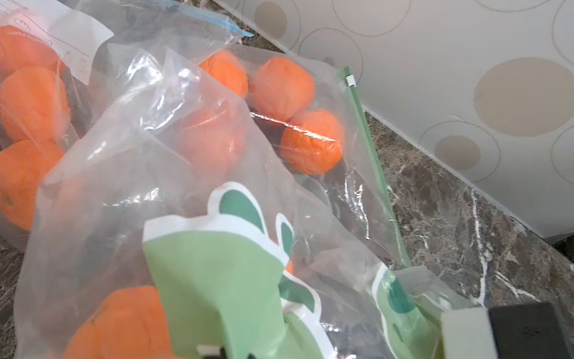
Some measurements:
Please identify which of the spot at pixel (563, 18) and the labelled bag at (49, 24) is nearest the camera. Answer: the labelled bag at (49, 24)
Quick check: how far is the spot at pixel (563, 18) from the labelled bag at (49, 24)? Answer: ~53 cm
Would you say the spot at pixel (223, 79) or the spot at pixel (540, 277) is farther from the camera? Answer: the spot at pixel (540, 277)
Tell me the distance from the camera to the spot at pixel (385, 185). Answer: ~43 cm
